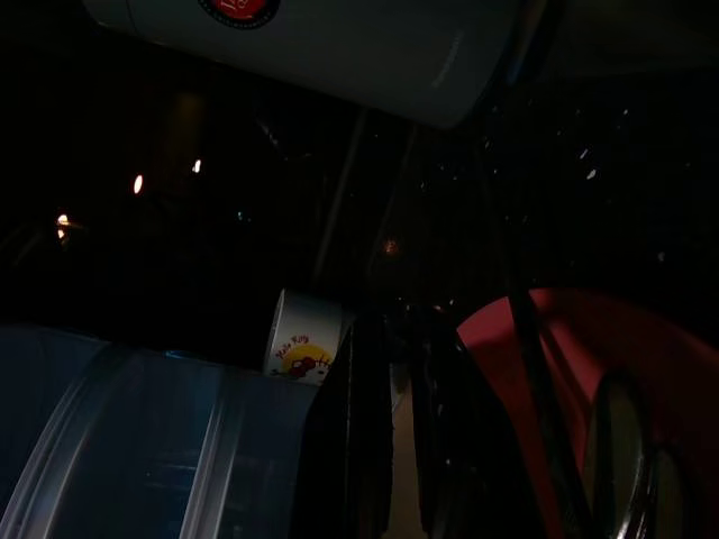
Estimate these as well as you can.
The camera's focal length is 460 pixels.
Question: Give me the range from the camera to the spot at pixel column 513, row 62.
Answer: About 326 mm.

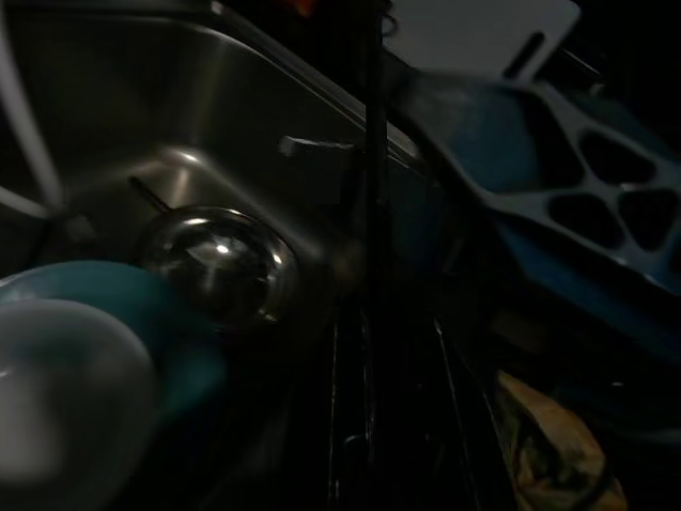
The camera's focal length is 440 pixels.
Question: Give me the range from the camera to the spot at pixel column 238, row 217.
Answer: About 480 mm.

